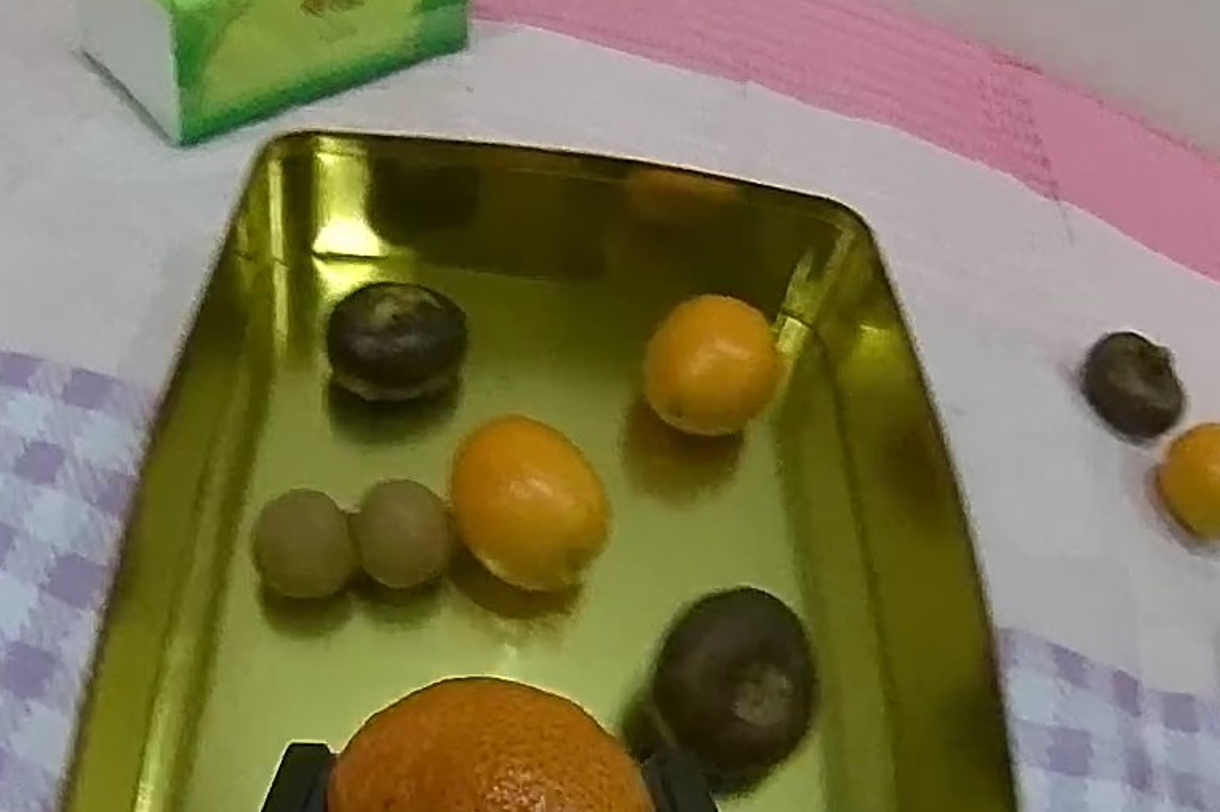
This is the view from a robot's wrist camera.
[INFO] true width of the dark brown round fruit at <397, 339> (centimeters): 3.7
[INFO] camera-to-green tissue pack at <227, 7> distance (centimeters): 29.1
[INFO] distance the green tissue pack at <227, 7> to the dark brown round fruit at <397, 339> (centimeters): 14.6
